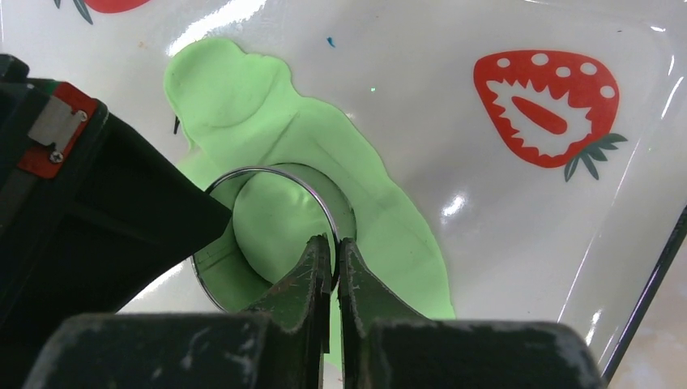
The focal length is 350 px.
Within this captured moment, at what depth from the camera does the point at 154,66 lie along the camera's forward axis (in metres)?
0.174

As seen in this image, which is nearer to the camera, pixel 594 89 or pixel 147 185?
pixel 147 185

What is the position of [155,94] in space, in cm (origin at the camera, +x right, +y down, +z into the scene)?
(-9.6, -5.2, 17.7)

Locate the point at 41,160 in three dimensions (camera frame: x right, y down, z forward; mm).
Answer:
(-62, -7, 71)

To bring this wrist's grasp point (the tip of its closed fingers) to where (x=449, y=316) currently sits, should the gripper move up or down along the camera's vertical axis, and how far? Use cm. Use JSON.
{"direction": "down", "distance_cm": 4.0}

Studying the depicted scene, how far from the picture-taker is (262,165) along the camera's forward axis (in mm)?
175

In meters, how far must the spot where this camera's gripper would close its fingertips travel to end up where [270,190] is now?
0.048

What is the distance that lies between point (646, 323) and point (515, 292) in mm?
62

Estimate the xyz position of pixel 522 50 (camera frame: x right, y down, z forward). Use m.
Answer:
(0.075, -0.061, 0.145)

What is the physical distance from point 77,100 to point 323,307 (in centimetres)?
7.4

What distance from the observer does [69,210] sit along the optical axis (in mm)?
80

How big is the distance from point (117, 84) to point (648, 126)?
248mm

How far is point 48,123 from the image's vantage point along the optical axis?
0.239 ft

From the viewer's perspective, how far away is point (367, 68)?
0.157m

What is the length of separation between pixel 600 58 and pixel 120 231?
0.613 feet

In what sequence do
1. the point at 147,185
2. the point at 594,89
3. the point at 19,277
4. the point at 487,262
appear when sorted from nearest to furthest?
the point at 19,277 → the point at 147,185 → the point at 594,89 → the point at 487,262

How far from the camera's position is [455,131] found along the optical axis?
15.7 centimetres

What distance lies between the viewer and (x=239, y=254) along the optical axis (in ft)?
0.610

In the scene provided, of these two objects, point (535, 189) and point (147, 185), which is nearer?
point (147, 185)

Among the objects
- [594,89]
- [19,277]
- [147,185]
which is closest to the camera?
[19,277]

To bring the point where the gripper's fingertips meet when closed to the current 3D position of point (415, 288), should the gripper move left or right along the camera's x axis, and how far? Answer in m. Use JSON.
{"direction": "right", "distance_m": 0.040}

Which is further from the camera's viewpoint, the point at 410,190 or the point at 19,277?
the point at 410,190

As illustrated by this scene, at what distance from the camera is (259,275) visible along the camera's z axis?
0.187 metres

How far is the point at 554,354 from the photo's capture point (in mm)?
32

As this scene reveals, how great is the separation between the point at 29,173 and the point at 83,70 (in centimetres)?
14.8

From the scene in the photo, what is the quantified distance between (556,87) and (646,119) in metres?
0.039

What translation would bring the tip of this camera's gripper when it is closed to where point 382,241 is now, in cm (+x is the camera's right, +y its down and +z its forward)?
(2.3, 0.1, 2.5)
